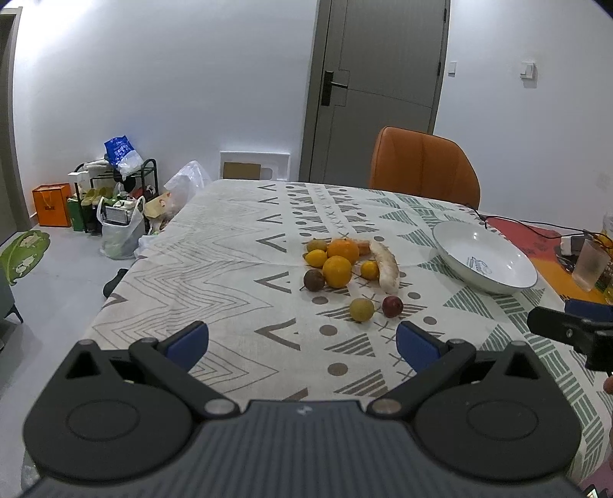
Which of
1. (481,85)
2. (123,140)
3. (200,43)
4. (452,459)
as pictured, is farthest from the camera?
(123,140)

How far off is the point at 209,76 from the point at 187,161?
57.8 cm

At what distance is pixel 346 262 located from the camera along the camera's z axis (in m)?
0.332

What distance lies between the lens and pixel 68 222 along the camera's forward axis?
1.660m

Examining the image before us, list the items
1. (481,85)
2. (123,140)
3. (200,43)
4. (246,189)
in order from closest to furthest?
(246,189) < (481,85) < (200,43) < (123,140)

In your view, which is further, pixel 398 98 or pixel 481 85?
pixel 398 98

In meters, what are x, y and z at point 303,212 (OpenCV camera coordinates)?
(-0.002, -0.079, 0.516)

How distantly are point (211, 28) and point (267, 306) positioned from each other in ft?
5.937

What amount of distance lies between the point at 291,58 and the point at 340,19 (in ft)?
1.360

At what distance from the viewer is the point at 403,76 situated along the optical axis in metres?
1.492

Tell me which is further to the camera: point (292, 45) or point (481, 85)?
point (292, 45)

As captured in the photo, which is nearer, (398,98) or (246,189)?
(246,189)

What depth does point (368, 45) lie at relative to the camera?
1.382 meters

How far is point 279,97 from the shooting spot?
155.2cm

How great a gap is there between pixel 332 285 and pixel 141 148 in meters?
1.881

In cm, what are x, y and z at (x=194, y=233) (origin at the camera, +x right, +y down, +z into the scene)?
(-16.5, -3.4, 40.7)

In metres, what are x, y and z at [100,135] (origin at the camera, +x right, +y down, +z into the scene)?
(-1.451, -0.858, 1.508)

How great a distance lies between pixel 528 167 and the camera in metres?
0.901

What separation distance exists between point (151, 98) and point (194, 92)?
312 millimetres

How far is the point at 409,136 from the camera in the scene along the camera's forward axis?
35.04 inches

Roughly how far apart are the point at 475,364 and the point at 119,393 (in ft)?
0.348

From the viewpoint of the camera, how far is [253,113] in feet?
5.229

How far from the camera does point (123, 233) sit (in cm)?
142.4
